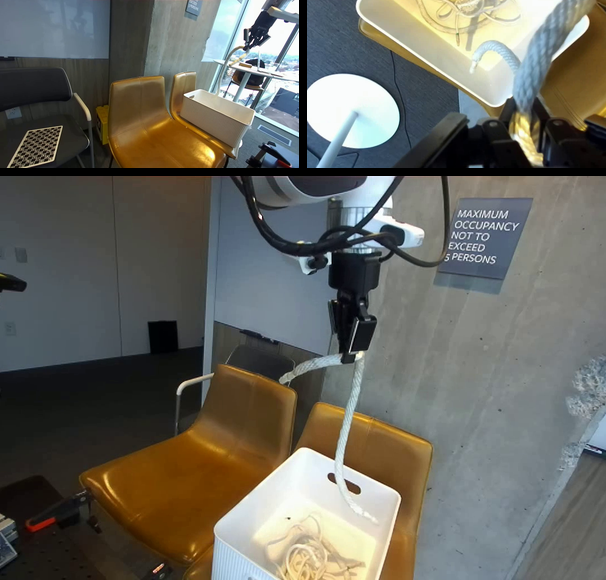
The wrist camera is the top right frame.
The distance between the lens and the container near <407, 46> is 0.507 m.
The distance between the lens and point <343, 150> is 1.787 m.
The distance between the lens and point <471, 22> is 0.622 m.
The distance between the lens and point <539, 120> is 0.137 m.
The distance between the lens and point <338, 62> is 1.486 m.
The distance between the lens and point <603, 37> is 0.507 m.
